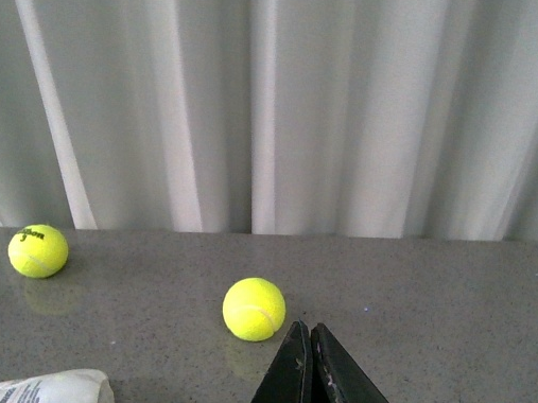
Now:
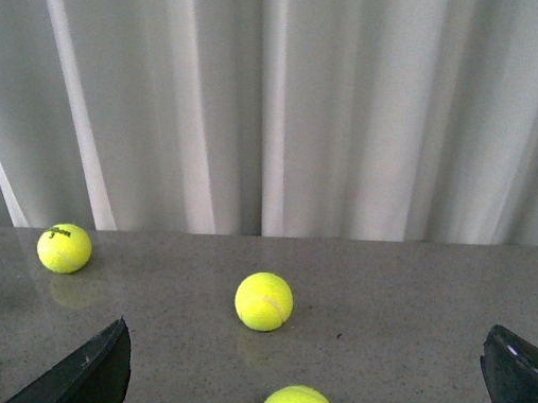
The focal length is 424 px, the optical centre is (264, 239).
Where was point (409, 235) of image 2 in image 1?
[408, 232]
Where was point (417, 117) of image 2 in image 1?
[418, 106]
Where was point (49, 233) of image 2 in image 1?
[20, 236]
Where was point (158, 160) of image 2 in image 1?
[140, 154]
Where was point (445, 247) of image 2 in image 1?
[445, 244]
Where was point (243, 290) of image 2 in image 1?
[232, 296]
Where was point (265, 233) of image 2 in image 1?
[256, 231]
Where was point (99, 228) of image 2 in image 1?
[78, 227]
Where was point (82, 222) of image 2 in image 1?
[59, 220]
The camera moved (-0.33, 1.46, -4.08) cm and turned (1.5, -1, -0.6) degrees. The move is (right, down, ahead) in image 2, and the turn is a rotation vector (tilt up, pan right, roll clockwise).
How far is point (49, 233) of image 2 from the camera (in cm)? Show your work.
Same point in image 1: (20, 236)
Lens distortion: small
Without the rotation = (20, 236) rotated by (-1.5, 1, 0.6) degrees = (30, 245)
Disparity in x = 30 - 49 = -19 px
Pixels from centre = 30 - 264 = -234 px
Depth = (focal length * move right - pixels from centre * move ahead) / disparity = (424 * (-0.33) - (-234) * (-4.08)) / (-19) = (-139.92 - 954.72) / (-19) = -1094.64 / (-19) = 57.6 cm
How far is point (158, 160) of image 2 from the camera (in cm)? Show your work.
Same point in image 1: (140, 154)
Lens distortion: small
Without the rotation = (140, 154) rotated by (-1.5, 1, 0.6) degrees = (149, 165)
Disparity in x = 149 - 158 = -9 px, too small to triangulate
Depth ≈ 67.6 cm
